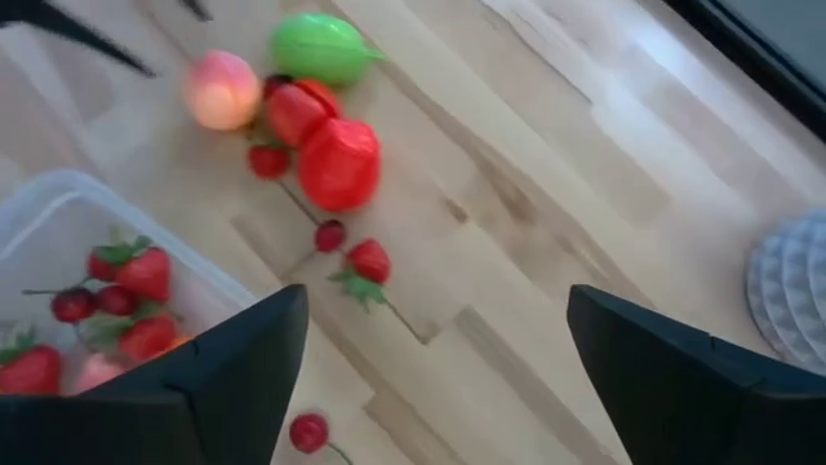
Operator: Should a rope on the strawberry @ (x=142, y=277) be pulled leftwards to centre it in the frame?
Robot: no
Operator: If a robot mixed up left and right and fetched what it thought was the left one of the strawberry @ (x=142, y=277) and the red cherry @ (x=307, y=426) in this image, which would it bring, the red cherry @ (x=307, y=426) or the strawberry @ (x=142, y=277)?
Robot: the red cherry
